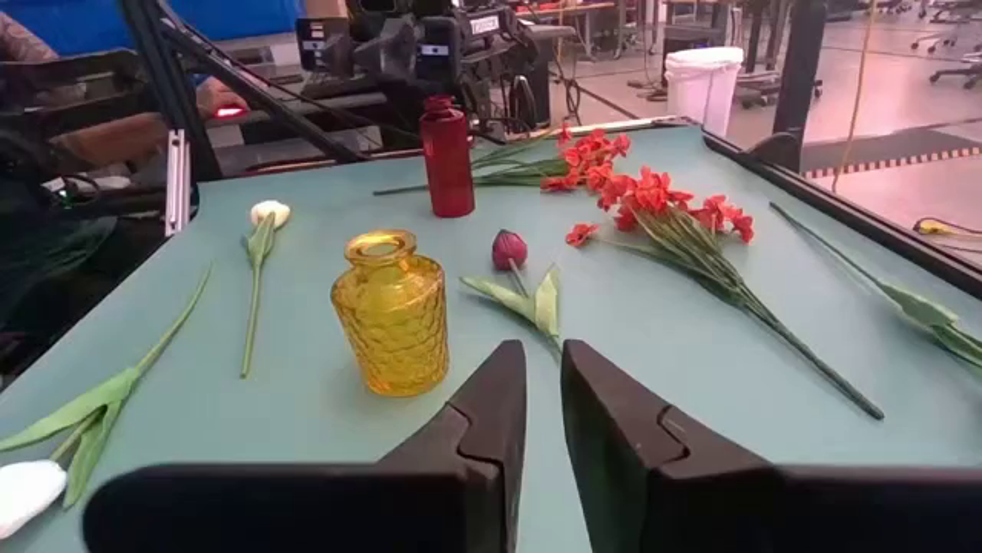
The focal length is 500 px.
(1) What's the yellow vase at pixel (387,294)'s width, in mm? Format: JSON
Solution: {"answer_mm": 67}
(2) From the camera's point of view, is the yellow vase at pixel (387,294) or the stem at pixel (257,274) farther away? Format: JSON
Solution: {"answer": "stem"}
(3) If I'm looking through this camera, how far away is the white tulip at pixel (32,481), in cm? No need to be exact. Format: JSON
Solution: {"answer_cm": 26}
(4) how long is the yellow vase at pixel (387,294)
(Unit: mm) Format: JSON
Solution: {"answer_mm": 110}
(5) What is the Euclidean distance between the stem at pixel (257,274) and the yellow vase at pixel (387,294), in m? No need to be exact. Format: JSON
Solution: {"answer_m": 0.26}
